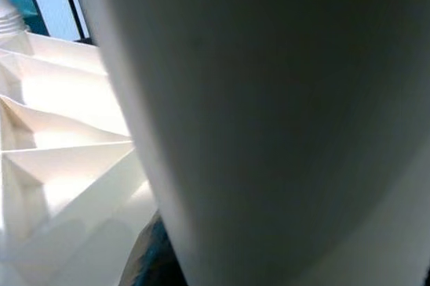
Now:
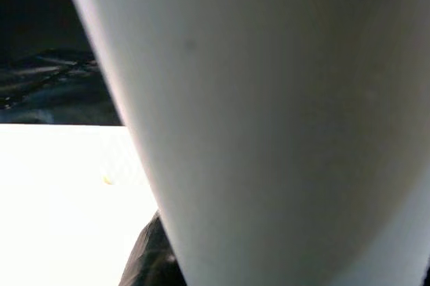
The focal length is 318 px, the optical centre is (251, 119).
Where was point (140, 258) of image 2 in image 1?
on the gripper
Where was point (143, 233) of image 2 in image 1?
on the gripper
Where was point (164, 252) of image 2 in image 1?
on the gripper
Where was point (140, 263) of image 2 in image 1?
on the gripper
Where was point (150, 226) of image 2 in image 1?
on the gripper
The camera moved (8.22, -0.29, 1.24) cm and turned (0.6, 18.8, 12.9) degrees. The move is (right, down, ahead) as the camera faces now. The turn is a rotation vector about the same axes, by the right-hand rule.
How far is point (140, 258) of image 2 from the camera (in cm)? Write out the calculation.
In image 1: it moves with the camera, so can't triangulate
Depth: about 6.2 cm
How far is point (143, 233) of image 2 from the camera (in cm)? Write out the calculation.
In image 1: it moves with the camera, so can't triangulate
Depth: about 6.9 cm
